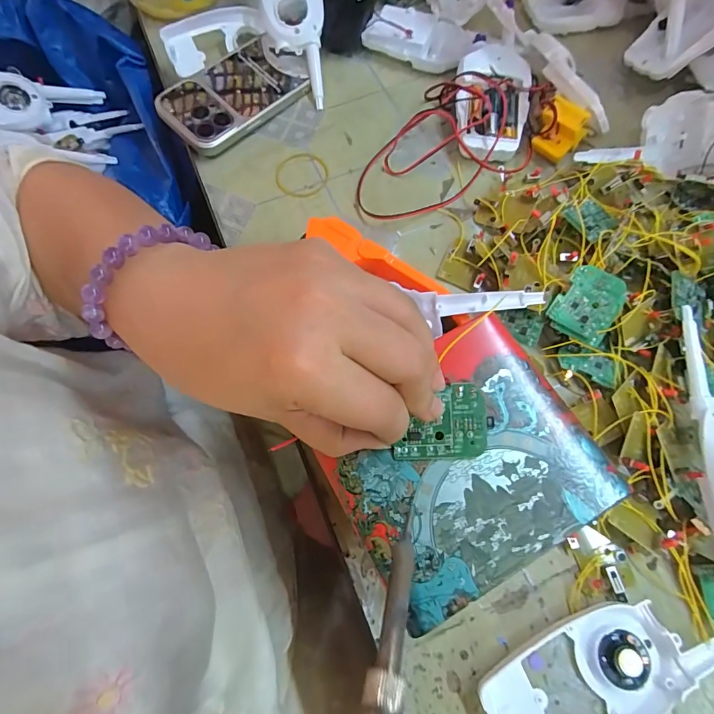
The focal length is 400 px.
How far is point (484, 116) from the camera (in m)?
0.326
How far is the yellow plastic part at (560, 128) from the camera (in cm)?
34.5
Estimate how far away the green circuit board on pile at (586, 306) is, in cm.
27.2
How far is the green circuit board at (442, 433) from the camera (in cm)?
18.4
